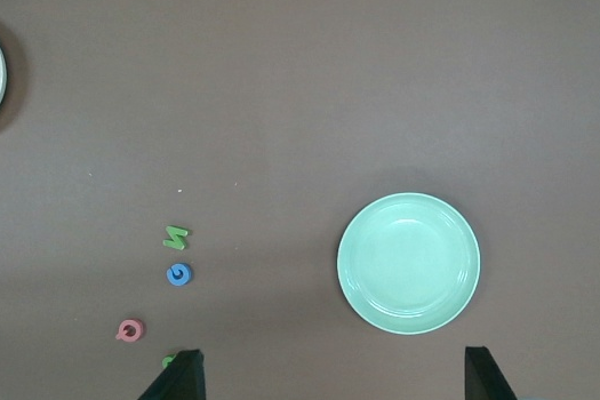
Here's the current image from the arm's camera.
Along the viewing direction, how far away is the mint green plate, in cm? Number only.
Answer:
63.2
Does a 8.5 cm opening suffice to grasp the mint green plate across its width?
Answer:
No.
